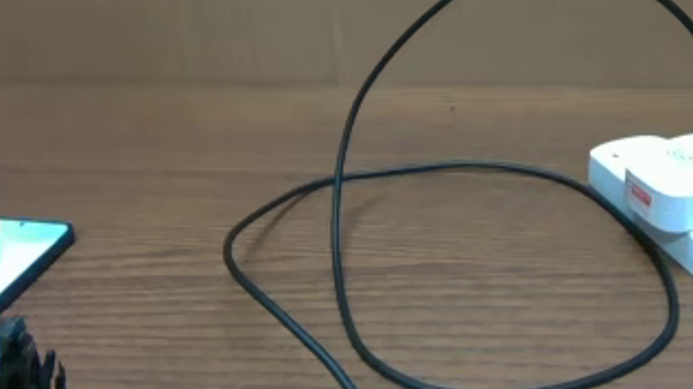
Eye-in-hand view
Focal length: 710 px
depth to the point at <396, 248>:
17.1 inches
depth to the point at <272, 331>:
15.1 inches
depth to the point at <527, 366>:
13.6 inches
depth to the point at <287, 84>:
26.3 inches
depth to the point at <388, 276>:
16.2 inches
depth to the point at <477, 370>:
13.6 inches
